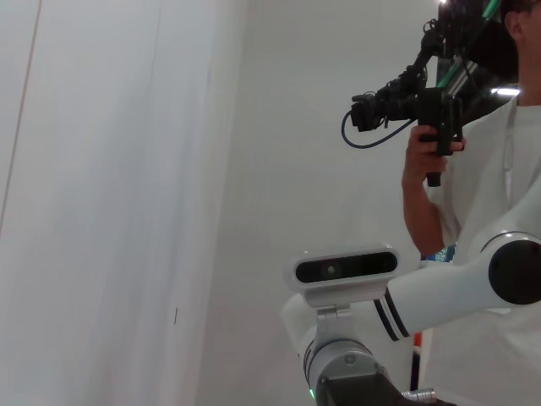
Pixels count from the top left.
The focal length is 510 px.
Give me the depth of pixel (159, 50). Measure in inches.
Around 40.7 inches.
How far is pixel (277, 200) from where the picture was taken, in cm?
About 181.0 centimetres from the camera.
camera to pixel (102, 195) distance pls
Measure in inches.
Close to 33.9 inches.
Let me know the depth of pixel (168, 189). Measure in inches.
46.7 inches, roughly.
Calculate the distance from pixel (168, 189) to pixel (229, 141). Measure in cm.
~66.1 centimetres
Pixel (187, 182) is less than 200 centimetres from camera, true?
yes
